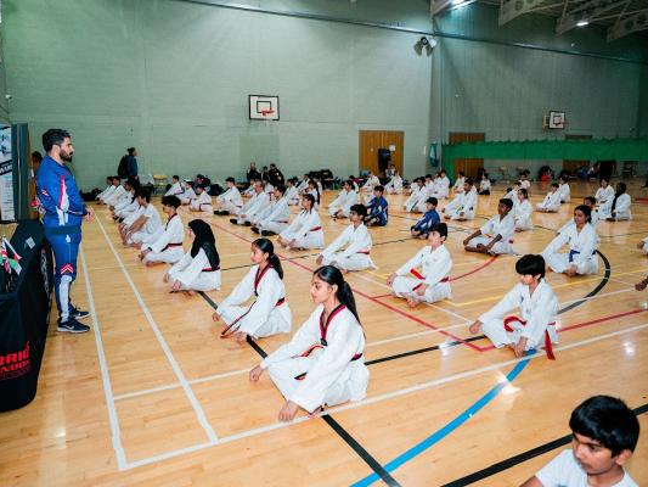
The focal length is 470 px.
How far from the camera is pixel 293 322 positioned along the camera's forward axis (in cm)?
576

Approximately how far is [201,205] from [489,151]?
1490 centimetres

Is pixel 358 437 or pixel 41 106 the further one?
pixel 41 106

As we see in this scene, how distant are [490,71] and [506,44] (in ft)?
6.23

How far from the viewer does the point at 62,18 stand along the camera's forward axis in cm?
1717

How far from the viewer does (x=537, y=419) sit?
11.8 ft

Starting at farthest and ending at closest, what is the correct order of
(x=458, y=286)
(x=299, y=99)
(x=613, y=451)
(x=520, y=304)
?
(x=299, y=99)
(x=458, y=286)
(x=520, y=304)
(x=613, y=451)

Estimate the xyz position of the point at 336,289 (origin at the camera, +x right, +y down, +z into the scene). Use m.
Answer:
(0.09, 0.34, 3.45)

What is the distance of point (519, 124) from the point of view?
29188 mm

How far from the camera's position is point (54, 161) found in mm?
4914

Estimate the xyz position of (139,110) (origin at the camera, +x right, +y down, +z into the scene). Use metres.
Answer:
(-7.48, -5.39, 18.93)

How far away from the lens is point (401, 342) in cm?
508

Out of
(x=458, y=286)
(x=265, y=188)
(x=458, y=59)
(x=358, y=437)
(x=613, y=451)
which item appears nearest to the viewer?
(x=613, y=451)

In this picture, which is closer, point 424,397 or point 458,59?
point 424,397

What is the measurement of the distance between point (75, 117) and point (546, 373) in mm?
18719

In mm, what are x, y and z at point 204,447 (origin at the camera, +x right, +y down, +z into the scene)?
(-822, 1405, 3225)

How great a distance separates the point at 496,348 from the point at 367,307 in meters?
1.85

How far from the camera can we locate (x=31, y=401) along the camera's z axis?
149 inches

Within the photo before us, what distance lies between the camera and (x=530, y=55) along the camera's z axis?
94.2ft

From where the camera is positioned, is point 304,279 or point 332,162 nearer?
point 304,279

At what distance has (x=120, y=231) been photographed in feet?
34.1

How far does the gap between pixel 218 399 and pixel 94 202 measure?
639 inches

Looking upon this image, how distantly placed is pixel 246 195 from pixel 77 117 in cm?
699
